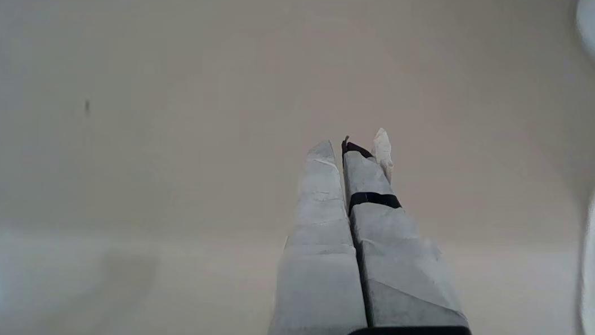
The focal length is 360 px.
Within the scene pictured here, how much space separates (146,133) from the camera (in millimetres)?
256

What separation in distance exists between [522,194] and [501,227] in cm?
2.8

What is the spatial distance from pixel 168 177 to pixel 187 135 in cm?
3.1

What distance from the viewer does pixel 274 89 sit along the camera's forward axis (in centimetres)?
26.0

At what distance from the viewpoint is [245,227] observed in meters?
0.238

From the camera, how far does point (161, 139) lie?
0.255 metres

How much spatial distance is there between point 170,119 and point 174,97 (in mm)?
17

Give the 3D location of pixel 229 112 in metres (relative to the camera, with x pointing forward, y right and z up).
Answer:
(0.257, -0.047, 0.039)

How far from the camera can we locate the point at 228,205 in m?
0.242

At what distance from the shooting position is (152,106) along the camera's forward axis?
0.855ft

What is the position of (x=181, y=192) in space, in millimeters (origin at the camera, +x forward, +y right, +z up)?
(245, -77, -17)

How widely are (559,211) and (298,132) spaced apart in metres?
0.183

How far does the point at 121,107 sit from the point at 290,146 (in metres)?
0.124

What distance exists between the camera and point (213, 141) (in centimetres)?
25.3

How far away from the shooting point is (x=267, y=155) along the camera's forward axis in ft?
0.818

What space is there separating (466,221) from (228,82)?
189 millimetres

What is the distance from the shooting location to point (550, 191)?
23.5 centimetres

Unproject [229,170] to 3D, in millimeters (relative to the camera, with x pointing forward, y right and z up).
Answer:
(248, -46, -2)
